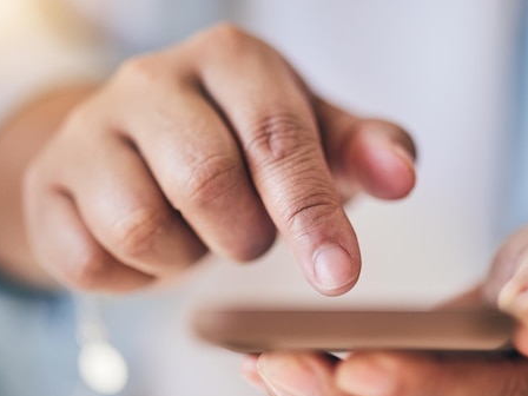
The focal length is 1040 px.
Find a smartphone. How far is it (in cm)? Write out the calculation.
Location: (355, 330)
Opposite edges: (195, 328), (510, 330)
Size in pixels = √((510 - 195)² + (330 - 328)²) = 315 px
True size ≈ 7.9 cm
Depth = focal length × true size / size in pixels = 1040 × 7.9 / 315 = 26.1 cm
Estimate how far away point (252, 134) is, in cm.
34.5
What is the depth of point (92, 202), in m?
0.351
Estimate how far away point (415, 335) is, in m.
0.258
